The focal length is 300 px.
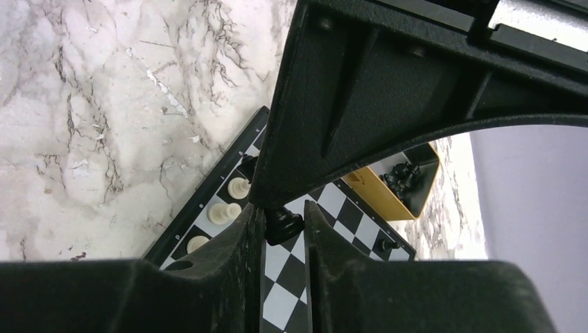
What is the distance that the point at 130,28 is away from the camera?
273 mm

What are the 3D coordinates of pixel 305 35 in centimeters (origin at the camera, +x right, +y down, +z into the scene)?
(0.3, -4.1, 9.3)

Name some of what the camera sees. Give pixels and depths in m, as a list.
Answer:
- gold tin (378, 198): 0.368 m

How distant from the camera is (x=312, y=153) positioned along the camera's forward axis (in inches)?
4.41

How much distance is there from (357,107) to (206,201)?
0.643 ft

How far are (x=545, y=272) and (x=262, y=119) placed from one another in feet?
1.74

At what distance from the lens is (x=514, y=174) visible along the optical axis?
21.23 inches

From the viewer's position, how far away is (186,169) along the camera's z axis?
0.906 feet

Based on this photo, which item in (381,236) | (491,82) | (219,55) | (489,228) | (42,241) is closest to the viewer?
(491,82)

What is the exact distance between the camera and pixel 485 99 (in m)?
0.09

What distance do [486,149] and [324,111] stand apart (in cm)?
59.7

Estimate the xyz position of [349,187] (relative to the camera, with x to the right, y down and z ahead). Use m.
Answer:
(0.065, 0.023, 0.363)

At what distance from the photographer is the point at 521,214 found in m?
0.52

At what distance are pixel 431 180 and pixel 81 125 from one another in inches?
15.70

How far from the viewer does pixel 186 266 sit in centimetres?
6.9

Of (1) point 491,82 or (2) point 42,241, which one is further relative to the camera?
(2) point 42,241

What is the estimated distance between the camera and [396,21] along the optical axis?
0.08m

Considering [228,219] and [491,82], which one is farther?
[228,219]
